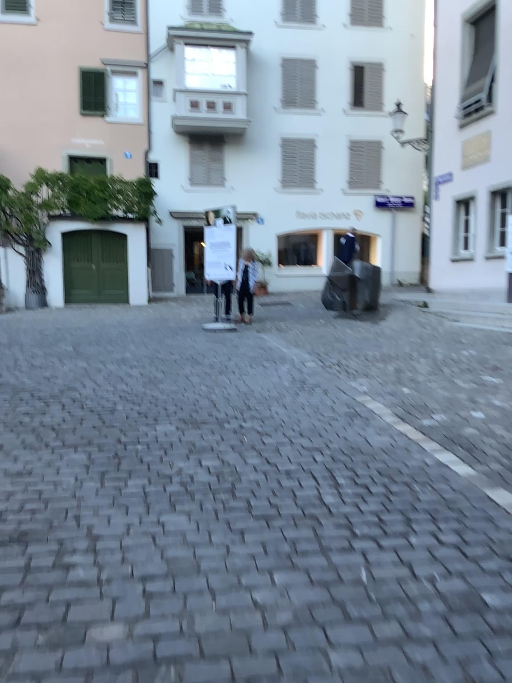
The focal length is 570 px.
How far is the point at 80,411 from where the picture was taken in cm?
480

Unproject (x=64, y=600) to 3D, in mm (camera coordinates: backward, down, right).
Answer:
(-2178, 1025, -735)

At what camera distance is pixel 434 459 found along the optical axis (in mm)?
3785

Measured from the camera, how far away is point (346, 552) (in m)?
2.58

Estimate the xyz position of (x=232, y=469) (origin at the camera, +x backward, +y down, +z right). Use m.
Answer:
(-3.54, 0.85, -0.14)

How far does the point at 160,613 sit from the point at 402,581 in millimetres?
1001

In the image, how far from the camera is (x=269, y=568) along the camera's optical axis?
2428 millimetres

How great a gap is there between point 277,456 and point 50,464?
1.46m

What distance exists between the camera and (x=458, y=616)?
2.14 meters

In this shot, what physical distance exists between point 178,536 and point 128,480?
0.77m

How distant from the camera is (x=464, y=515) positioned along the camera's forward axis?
2986 mm

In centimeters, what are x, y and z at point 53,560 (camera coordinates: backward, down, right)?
(-246, 98, -88)

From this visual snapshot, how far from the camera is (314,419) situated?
15.3ft

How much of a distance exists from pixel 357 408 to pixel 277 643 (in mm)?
3160

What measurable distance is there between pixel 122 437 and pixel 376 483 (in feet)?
6.08

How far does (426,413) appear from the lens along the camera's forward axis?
481cm

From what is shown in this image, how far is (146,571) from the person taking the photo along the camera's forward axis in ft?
7.82
